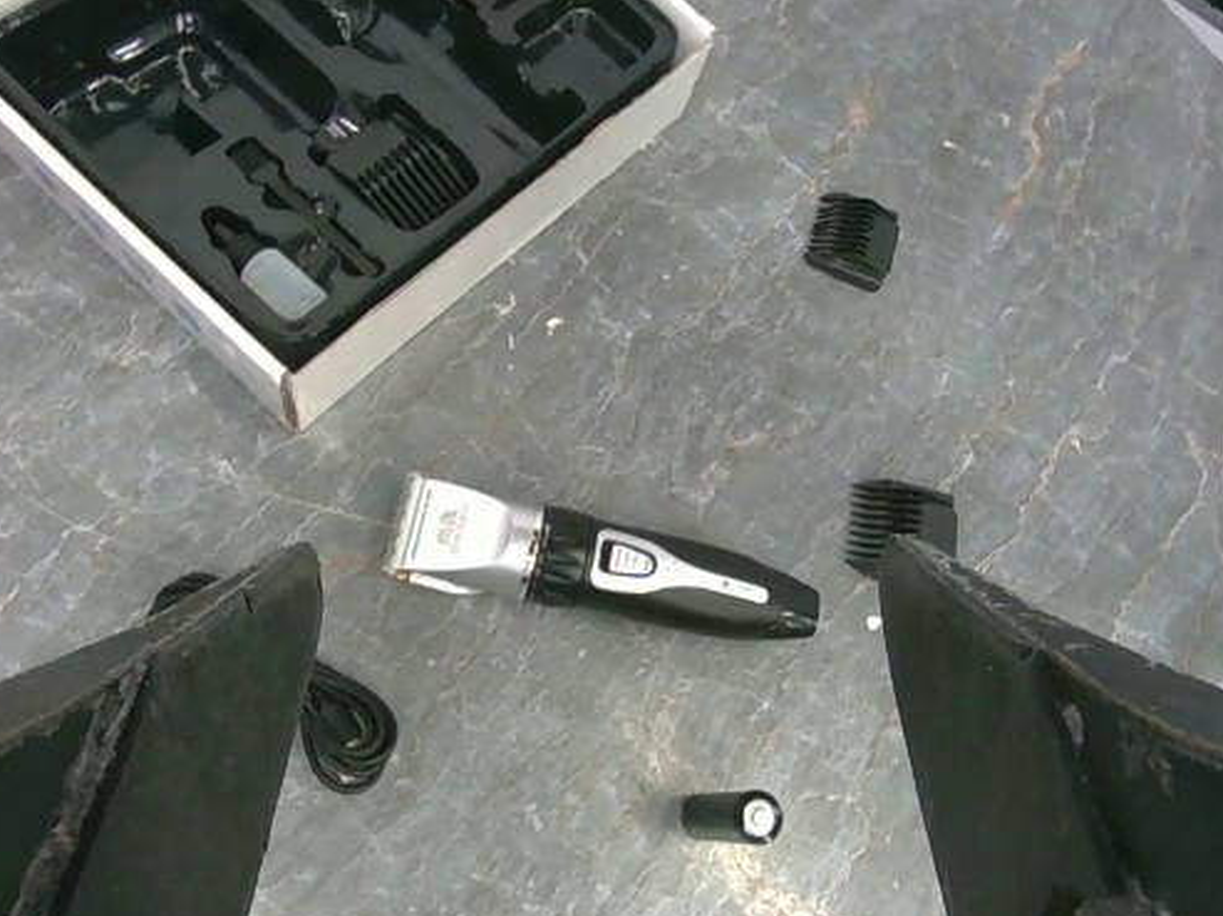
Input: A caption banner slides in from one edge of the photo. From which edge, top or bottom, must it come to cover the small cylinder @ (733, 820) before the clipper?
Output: bottom
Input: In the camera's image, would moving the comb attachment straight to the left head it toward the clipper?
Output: yes
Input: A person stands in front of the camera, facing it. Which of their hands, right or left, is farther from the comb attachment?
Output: right
